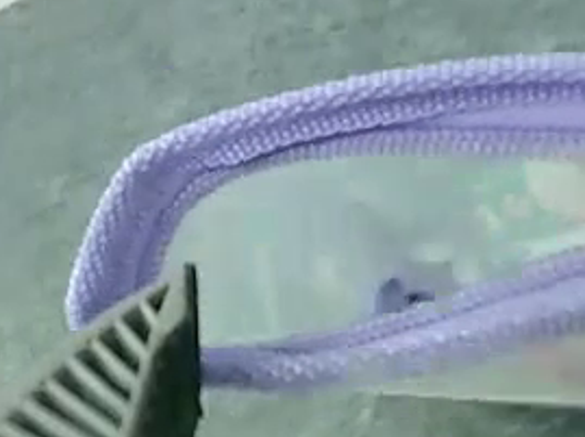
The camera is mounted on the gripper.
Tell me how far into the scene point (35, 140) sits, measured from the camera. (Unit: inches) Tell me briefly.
About 17.4 in.

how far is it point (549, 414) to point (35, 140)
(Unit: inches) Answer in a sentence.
It comes to 10.1 in.

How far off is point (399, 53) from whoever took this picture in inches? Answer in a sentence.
I'd say 16.1 in.

